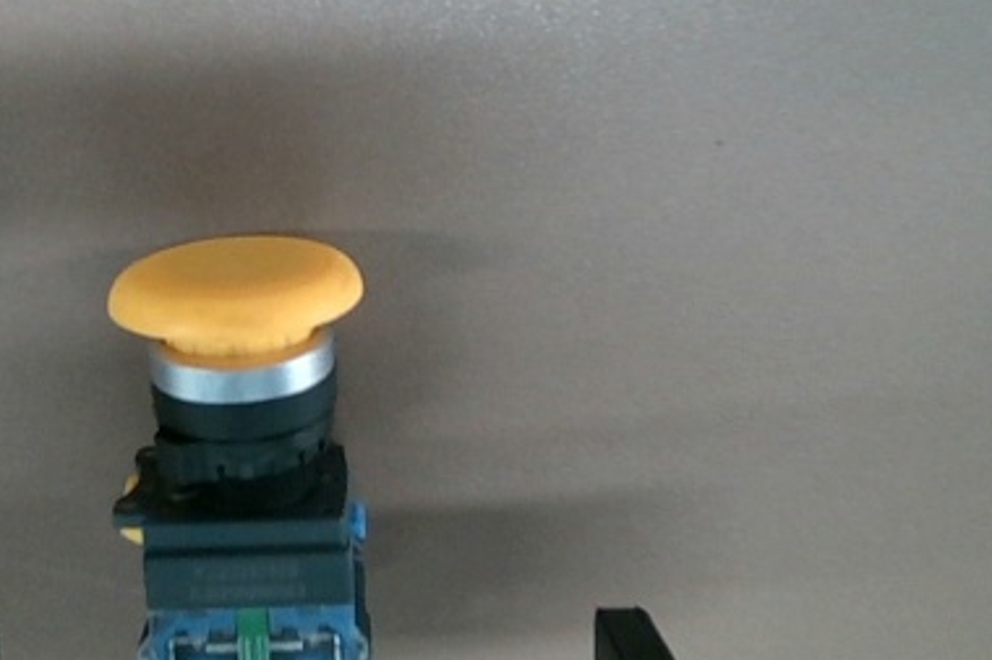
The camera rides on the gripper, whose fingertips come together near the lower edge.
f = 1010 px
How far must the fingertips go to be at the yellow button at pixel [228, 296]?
0.06 m
